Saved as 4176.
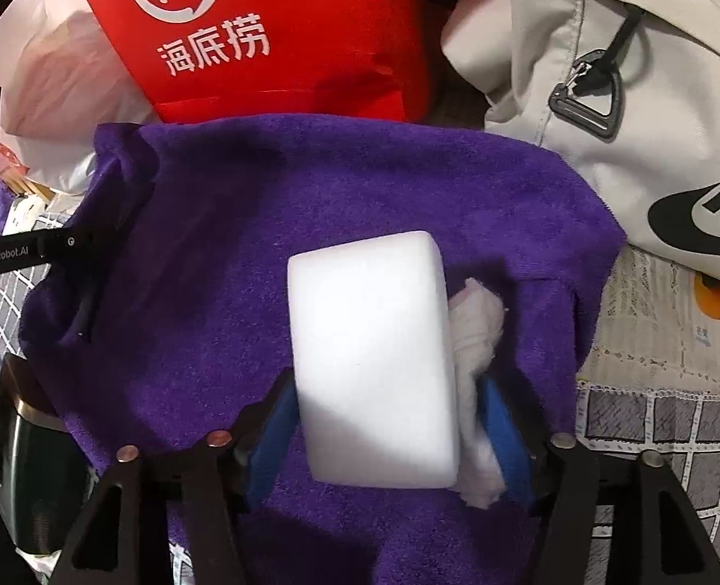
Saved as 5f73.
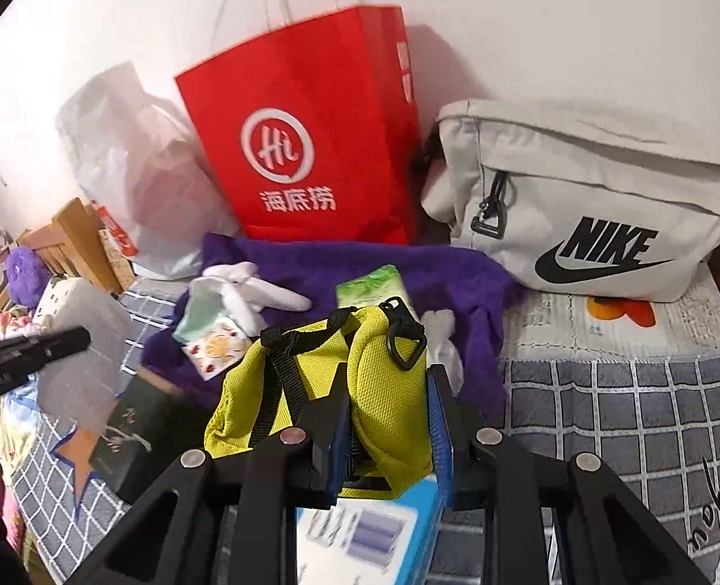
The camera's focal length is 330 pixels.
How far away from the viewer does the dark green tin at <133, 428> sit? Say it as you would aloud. twenty-two centimetres
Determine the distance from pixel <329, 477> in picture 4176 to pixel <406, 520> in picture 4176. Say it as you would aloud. four centimetres
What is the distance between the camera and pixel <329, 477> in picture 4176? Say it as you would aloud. ten centimetres
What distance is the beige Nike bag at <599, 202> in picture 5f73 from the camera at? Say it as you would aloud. twenty-two centimetres
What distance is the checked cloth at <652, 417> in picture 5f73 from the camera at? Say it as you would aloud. eighteen centimetres
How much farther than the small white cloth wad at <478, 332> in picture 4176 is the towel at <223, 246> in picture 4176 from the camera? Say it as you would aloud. seven centimetres
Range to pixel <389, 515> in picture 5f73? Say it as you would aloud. fifteen centimetres
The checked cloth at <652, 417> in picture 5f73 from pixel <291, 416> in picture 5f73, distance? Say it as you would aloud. twenty-eight centimetres
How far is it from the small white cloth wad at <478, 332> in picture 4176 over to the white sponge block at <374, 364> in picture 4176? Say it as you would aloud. four centimetres
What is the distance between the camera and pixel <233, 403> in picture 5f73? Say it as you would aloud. twelve centimetres
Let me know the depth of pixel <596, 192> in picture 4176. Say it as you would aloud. twelve centimetres
